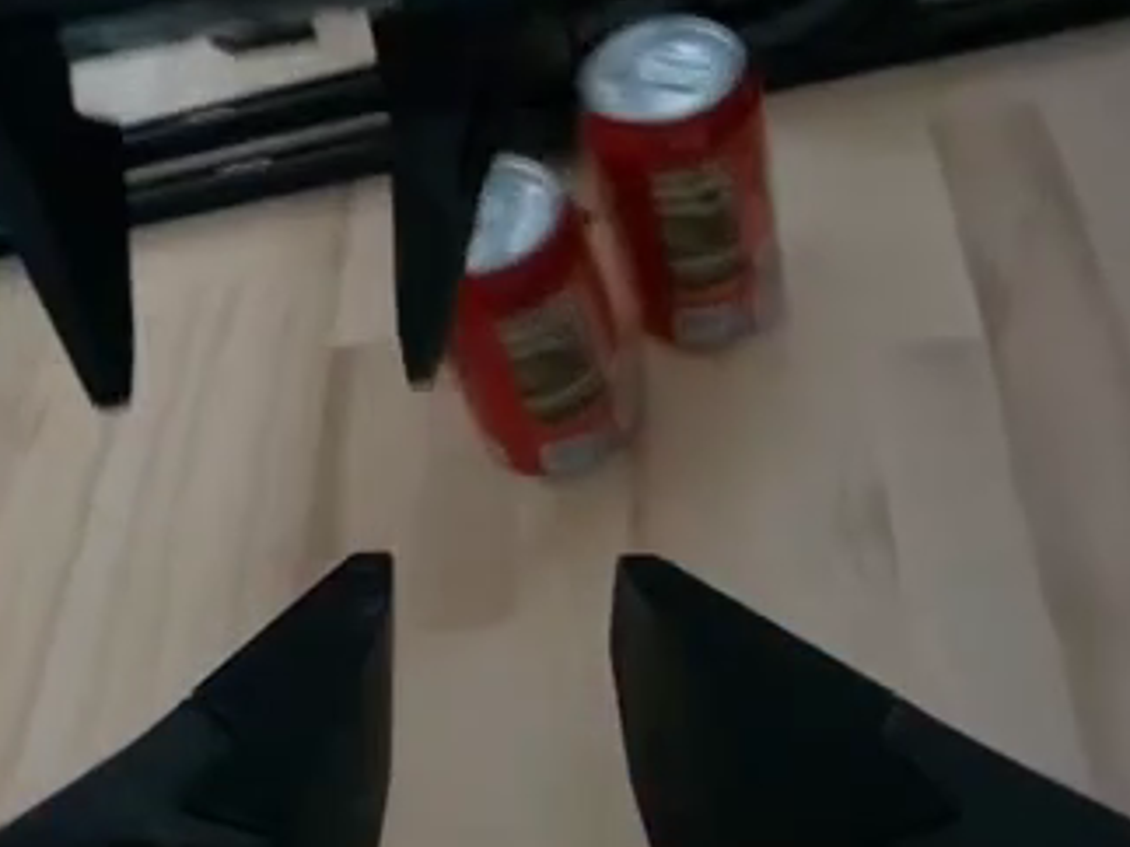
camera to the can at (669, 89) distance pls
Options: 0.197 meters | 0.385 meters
0.385 meters
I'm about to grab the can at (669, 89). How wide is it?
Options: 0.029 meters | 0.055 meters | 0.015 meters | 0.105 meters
0.055 meters
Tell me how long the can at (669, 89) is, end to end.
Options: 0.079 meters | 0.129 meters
0.129 meters
